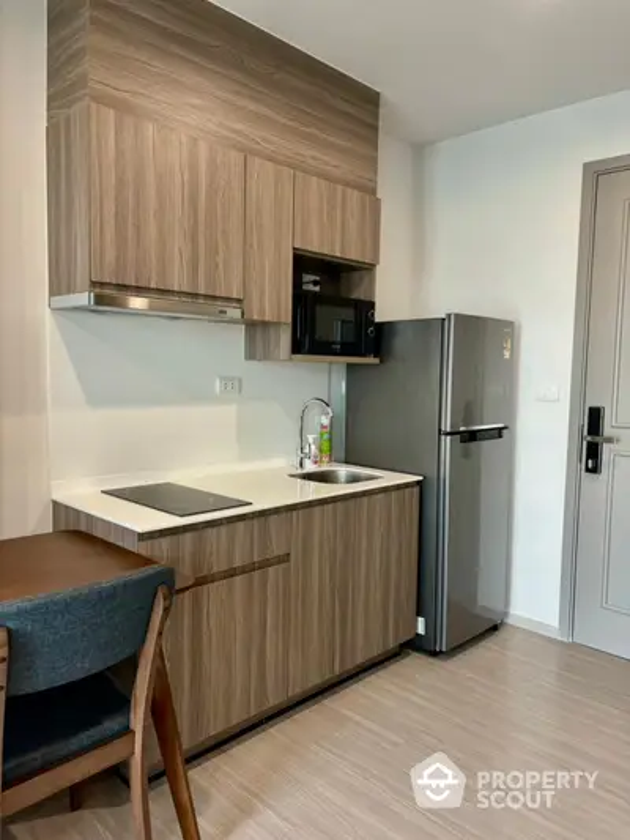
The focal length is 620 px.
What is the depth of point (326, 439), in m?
3.185
